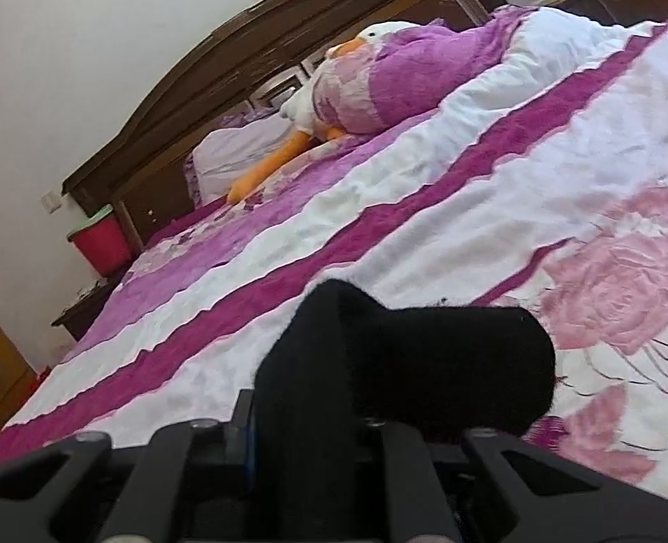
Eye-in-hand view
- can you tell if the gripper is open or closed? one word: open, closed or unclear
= unclear
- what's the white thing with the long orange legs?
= a stuffed toy bird
- How far is the point at (634, 219) from me, looking through this camera, in m? Number only.
= 0.33
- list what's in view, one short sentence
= A bed with striped floral bedding, a wooden headboard, a pillow, a plush bird, a red bin on a nightstand, and black gripper parts in front.
- Give me the depth of the dark headboard at (272, 54). Measure in m. Number only.
= 2.00
